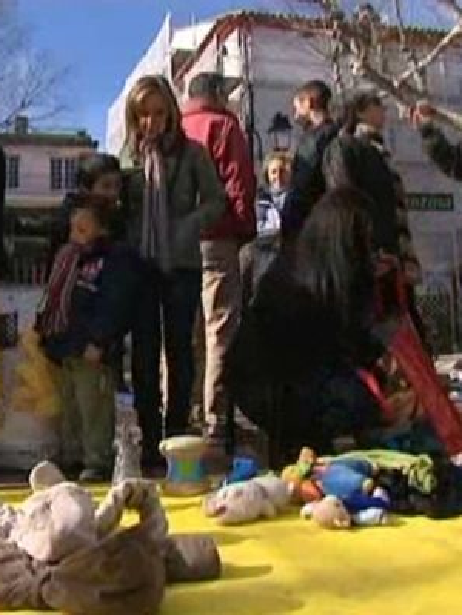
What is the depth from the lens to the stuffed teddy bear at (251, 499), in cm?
279.7
